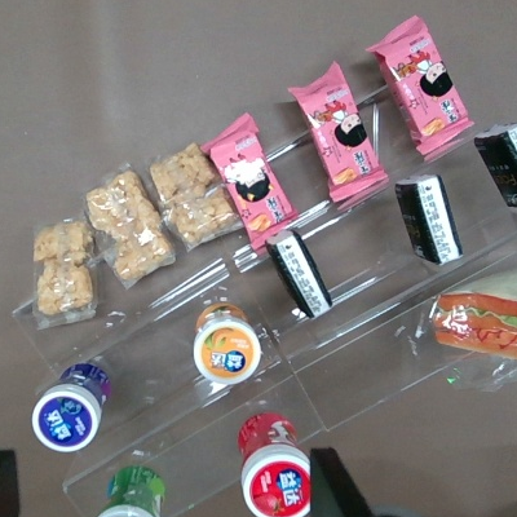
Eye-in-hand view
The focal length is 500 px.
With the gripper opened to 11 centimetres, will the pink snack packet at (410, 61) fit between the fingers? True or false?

true

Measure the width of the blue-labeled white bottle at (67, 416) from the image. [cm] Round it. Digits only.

5

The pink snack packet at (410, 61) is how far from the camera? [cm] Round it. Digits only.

47

